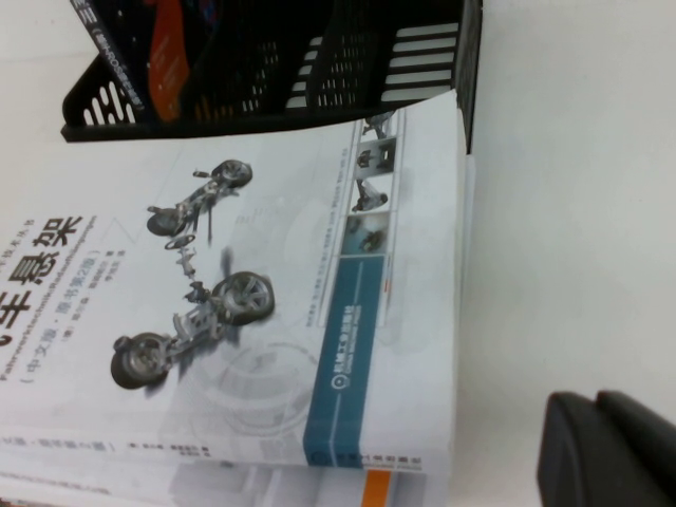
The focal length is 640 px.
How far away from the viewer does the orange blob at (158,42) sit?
approx. 46.0 centimetres

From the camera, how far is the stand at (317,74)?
approx. 38.8 centimetres

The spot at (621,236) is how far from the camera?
approx. 38.9 centimetres

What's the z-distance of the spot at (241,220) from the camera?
approx. 32.4 centimetres

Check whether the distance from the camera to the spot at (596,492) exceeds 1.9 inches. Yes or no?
yes

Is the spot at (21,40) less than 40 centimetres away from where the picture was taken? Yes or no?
no

